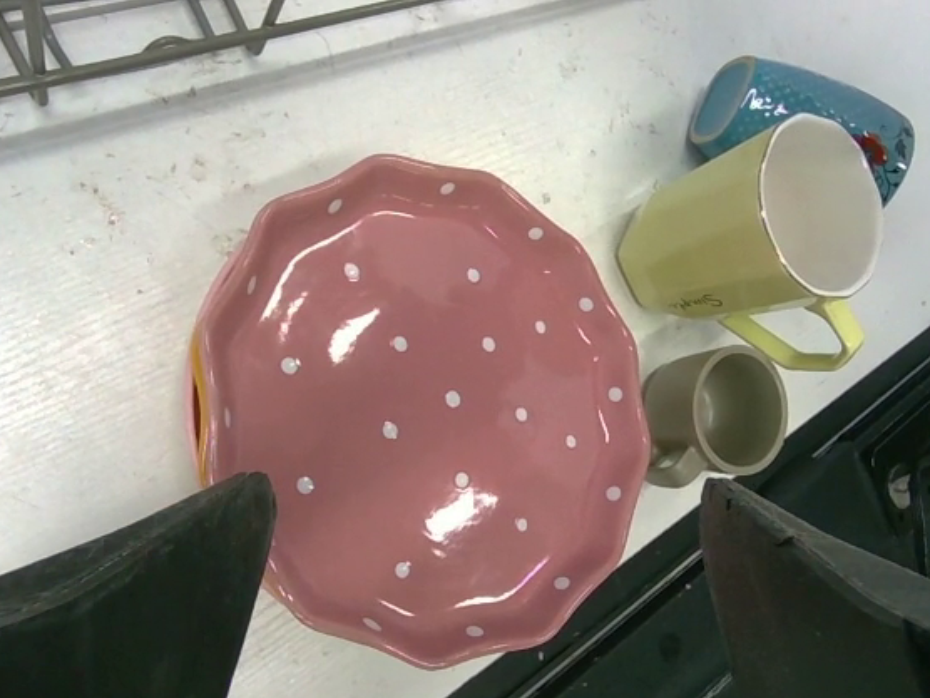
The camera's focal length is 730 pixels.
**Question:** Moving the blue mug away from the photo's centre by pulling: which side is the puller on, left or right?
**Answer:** right

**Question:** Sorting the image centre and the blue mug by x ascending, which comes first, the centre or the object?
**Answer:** the centre

